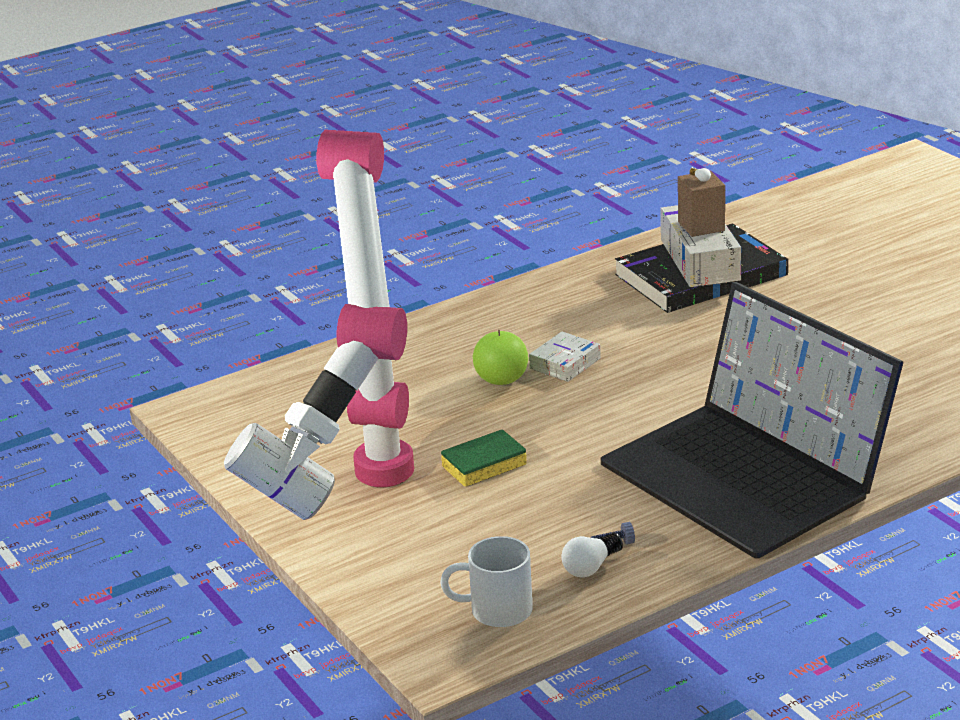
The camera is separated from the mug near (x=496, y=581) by 2.40 metres.
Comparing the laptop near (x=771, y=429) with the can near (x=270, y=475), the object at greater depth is the laptop.
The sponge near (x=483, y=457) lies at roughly 2.73 metres from the camera.
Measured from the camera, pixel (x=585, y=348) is 2.98 metres away.
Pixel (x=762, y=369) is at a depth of 2.75 metres.
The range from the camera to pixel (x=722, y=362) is 2.81 metres.
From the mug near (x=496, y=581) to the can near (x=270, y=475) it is 0.31 metres.
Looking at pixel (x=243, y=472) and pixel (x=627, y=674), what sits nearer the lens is pixel (x=243, y=472).
